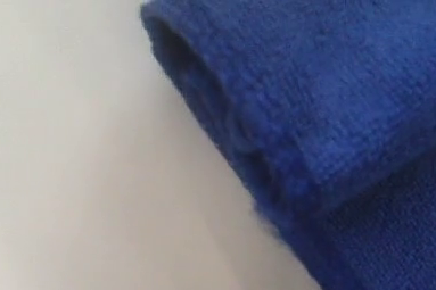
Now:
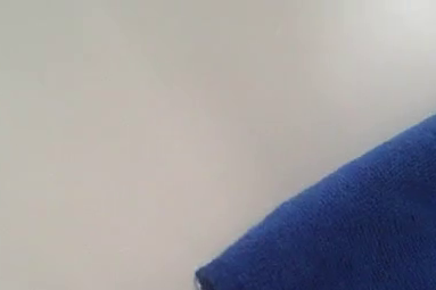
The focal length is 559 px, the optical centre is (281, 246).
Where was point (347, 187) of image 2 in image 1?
out of view
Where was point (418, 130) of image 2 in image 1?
out of view
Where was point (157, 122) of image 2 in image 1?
out of view
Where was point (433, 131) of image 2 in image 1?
out of view
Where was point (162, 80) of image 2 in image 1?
out of view
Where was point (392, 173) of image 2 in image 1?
out of view
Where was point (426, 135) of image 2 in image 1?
out of view
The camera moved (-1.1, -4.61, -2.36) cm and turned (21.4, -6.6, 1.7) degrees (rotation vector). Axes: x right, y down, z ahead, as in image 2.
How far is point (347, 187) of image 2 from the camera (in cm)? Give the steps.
In image 1: out of view, so can't triangulate
Depth by eye ≈ 15.7 cm
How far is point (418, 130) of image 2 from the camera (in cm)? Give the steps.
In image 1: out of view, so can't triangulate
Depth by eye ≈ 16.9 cm
